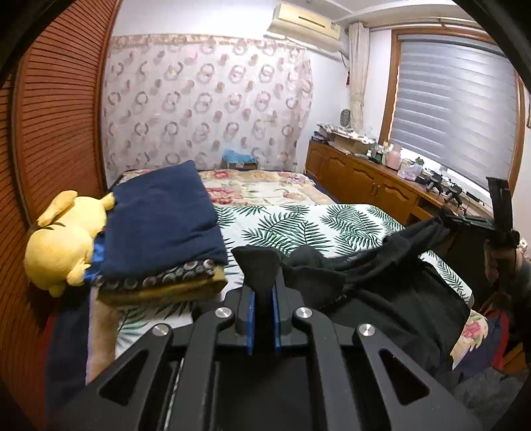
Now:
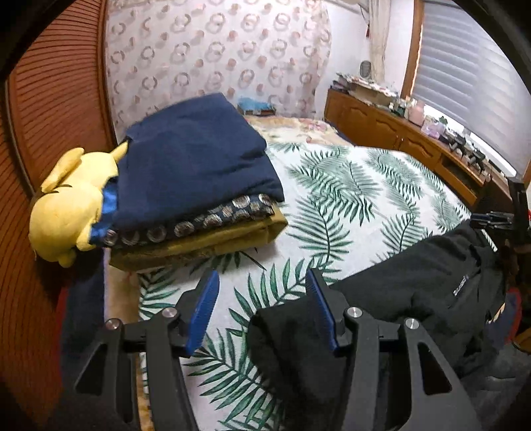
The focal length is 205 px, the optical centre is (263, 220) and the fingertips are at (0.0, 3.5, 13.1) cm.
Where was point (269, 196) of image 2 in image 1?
[213, 260]
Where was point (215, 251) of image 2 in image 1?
[174, 299]
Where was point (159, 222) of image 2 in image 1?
[132, 275]
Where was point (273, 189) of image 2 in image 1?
[217, 255]
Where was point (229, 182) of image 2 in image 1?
[182, 250]
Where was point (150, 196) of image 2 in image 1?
[127, 255]
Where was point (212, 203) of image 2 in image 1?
[170, 265]
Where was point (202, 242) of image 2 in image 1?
[163, 292]
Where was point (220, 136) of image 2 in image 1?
[182, 208]
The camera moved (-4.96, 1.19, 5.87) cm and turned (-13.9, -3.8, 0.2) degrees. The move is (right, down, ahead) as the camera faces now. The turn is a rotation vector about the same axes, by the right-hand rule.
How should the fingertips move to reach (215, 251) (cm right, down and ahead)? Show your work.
In image 1: (174, 299)
Lens distortion: too large to triangulate
Estimated depth ≈ 17.7 cm
Right of the camera ≈ -4.3 cm
Down from the camera ≈ 2.8 cm
From the fingertips = (right, down, depth) - fingertips = (-4.3, 2.8, 17.7) - (0.0, 3.5, 13.1) = (-4.3, -0.7, 4.6) cm
Between the fingers? no
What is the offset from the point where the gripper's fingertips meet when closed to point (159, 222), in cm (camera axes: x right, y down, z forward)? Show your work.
In image 1: (132, 275)
Lens distortion: too large to triangulate
Estimated depth ≈ 14.5 cm
Right of the camera ≈ -8.1 cm
Down from the camera ≈ 0.2 cm
From the fingertips = (right, down, depth) - fingertips = (-8.1, 0.2, 14.5) - (0.0, 3.5, 13.1) = (-8.1, -3.3, 1.4) cm
Between the fingers? no
